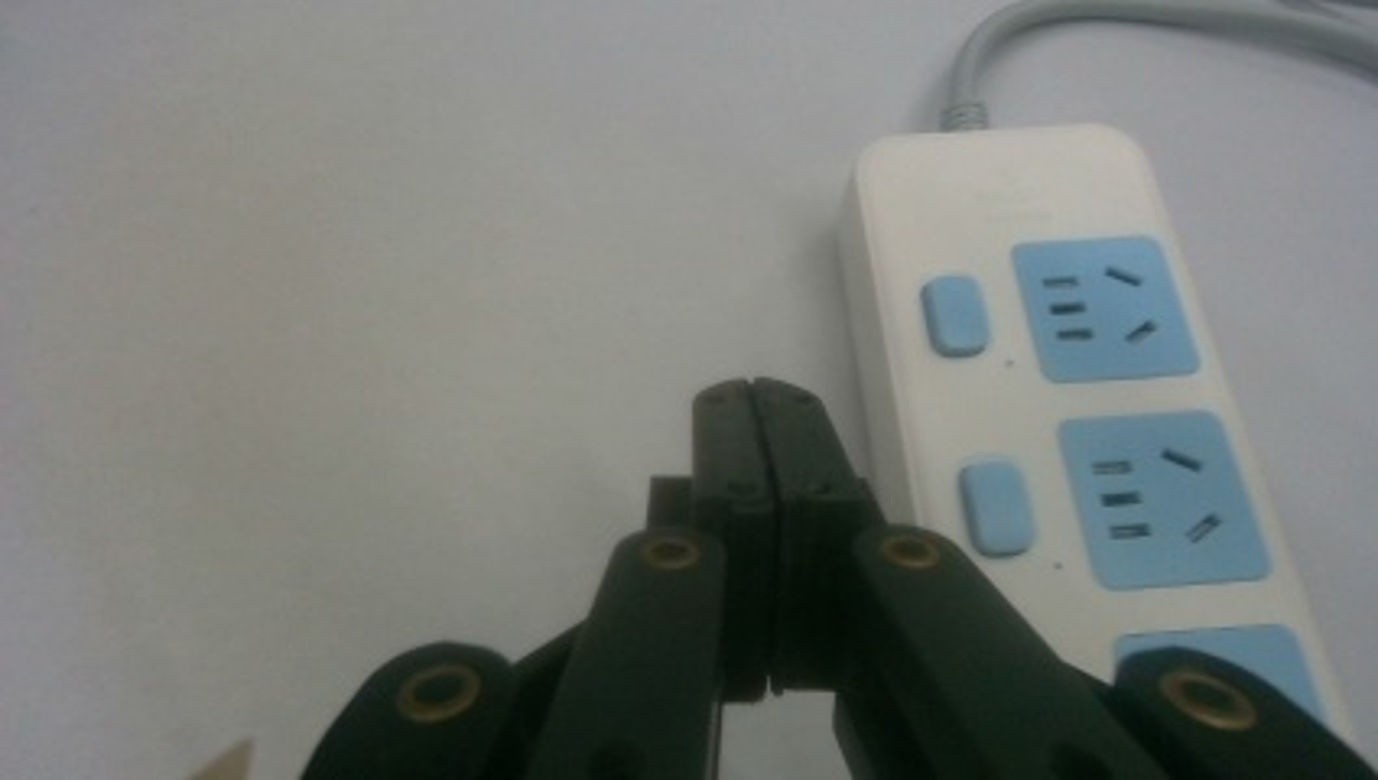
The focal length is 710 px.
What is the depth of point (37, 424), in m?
0.175
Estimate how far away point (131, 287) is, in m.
0.188
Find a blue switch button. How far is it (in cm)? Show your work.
Position in the image: (953, 303)
Edge pixels: (928, 323), (982, 310)
Span in pixels = sqrt((982 - 928)^2 + (323 - 310)^2) = 56 px
True span ≈ 1.2 cm
Distance = focal length * true span / span in pixels = 710 * 1.2 / 56 = 15.2 cm
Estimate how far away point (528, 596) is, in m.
0.160
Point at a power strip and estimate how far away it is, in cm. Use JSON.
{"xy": [1061, 446], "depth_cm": 14.1}
